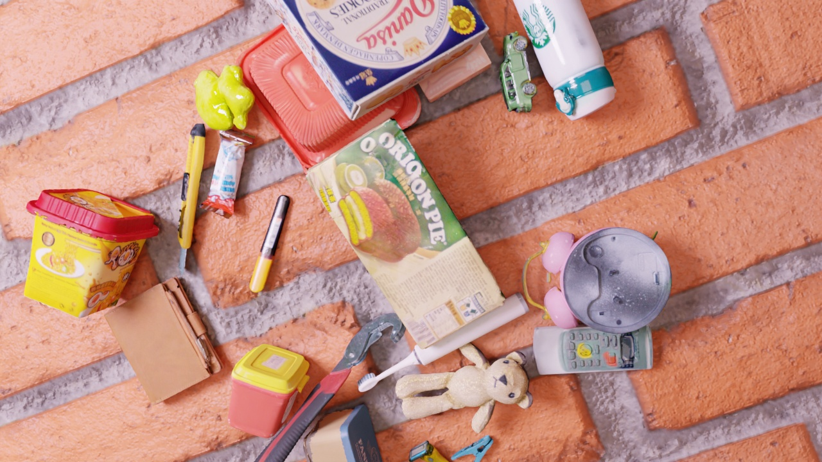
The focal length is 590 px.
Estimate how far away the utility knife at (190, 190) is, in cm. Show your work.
Edges: (199, 123), (179, 268)
True size across the line of sight: about 17.9 cm
Size in the image = sqrt((199 - 179)^2 + (268 - 123)^2) = 146 px
Depth = focal length * true size / size in the image = 590 * 17.9 / 146 = 72.3 cm
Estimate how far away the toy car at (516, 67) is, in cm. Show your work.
Edges: (509, 33), (523, 112)
True size across the line of sight: about 9.1 cm
Size in the image = sqrt((523 - 509)^2 + (112 - 33)^2) = 80 px
Depth = focal length * true size / size in the image = 590 * 9.1 / 80 = 67.1 cm
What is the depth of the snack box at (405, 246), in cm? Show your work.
Edges: (348, 144), (462, 326)
True size across the line of sight: about 24.0 cm
Size in the image = sqrt((462 - 348)^2 + (326 - 144)^2) = 215 px
Depth = focal length * true size / size in the image = 590 * 24.0 / 215 = 65.9 cm
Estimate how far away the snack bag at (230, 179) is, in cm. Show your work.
Edges: (238, 131), (215, 213)
True size across the line of sight: about 10.3 cm
Size in the image = sqrt((238 - 215)^2 + (213 - 131)^2) = 85 px
Depth = focal length * true size / size in the image = 590 * 10.3 / 85 = 71.5 cm
